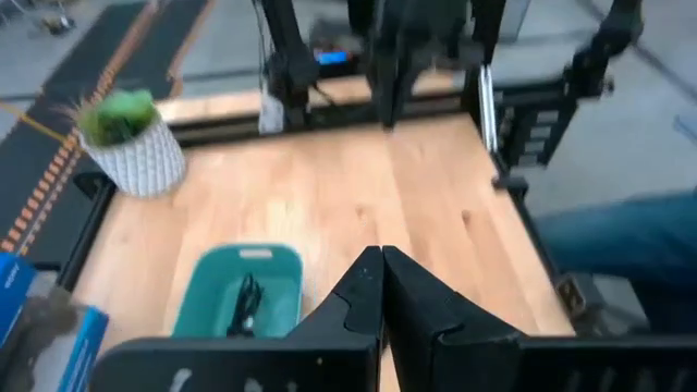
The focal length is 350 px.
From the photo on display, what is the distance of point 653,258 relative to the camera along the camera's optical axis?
687 millimetres

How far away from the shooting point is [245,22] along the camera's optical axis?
3.047 metres

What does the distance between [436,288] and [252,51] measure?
9.834 feet

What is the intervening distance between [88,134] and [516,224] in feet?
2.373

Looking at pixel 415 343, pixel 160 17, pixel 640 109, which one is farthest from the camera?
pixel 160 17

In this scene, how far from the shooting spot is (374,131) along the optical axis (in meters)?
0.753

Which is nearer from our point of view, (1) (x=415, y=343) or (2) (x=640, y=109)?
(1) (x=415, y=343)

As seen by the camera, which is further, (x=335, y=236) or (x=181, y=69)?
(x=181, y=69)

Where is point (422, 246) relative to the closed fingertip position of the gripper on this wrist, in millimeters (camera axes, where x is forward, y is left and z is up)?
(460, -103, -56)

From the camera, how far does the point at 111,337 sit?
19.98 inches

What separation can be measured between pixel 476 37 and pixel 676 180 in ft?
5.895

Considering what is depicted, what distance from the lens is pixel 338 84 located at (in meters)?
0.860

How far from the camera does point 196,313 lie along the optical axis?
0.466 m

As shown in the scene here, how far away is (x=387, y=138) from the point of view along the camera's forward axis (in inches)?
28.94

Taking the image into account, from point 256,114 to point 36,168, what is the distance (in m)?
2.041

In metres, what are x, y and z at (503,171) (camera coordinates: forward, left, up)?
(0.654, -0.283, 0.053)

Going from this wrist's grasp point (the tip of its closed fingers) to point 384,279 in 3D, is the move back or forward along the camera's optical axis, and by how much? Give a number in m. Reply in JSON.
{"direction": "back", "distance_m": 0.029}

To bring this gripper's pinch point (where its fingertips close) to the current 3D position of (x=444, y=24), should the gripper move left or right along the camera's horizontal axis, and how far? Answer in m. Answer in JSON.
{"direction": "right", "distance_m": 0.075}

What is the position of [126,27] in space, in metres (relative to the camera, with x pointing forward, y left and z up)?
(3.135, 2.019, 1.546)

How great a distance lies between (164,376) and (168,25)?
381.5cm

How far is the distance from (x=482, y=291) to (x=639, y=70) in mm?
2728

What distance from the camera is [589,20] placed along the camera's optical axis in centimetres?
285.1

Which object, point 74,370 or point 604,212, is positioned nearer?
point 74,370

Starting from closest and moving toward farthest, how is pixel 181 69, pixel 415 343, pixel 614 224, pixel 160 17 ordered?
pixel 415 343 < pixel 614 224 < pixel 181 69 < pixel 160 17

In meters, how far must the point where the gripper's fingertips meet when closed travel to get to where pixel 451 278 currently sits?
0.455

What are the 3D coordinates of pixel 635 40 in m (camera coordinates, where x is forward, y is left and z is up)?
(0.652, -0.531, 0.297)

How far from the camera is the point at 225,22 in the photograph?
120.89 inches
